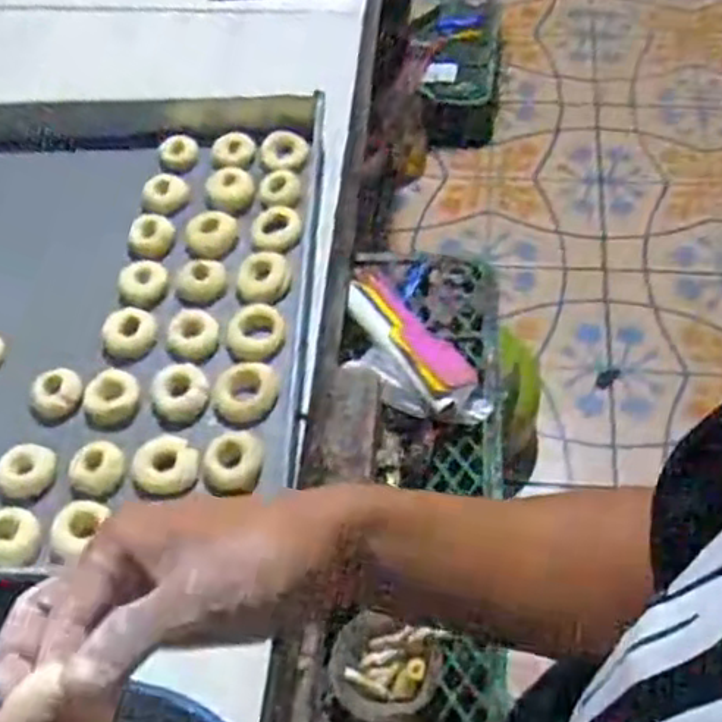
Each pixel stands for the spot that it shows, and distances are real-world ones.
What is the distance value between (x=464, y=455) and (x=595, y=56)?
1.695 meters

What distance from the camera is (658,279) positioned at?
183.2cm

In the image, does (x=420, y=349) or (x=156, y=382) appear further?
(x=420, y=349)

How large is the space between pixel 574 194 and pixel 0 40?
1.307 m

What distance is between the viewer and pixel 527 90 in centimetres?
208.7

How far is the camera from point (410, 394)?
0.845 m

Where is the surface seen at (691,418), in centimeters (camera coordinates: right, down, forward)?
(63.4, 11.1, 166.2)

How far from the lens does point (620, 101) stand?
7.110 ft

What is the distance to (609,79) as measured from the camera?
7.189 ft

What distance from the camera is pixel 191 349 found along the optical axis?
70.9cm

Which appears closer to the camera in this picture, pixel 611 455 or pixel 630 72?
pixel 611 455

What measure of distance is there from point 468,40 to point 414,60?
0.625ft

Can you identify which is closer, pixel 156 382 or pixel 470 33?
pixel 156 382

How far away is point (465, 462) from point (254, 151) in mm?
343

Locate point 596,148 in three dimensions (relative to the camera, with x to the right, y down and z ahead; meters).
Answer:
(0.554, -0.499, 2.043)

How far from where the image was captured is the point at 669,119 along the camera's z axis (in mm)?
2135

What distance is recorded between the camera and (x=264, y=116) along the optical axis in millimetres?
810

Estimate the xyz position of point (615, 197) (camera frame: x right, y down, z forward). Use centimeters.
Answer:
(57.9, -37.2, 197.5)

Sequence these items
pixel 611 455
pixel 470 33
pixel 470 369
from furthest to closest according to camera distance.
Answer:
pixel 470 33
pixel 611 455
pixel 470 369

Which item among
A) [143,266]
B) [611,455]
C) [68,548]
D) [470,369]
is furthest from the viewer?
[611,455]

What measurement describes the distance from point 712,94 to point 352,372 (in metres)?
1.776

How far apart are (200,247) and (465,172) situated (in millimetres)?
1299

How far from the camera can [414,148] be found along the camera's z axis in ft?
6.264
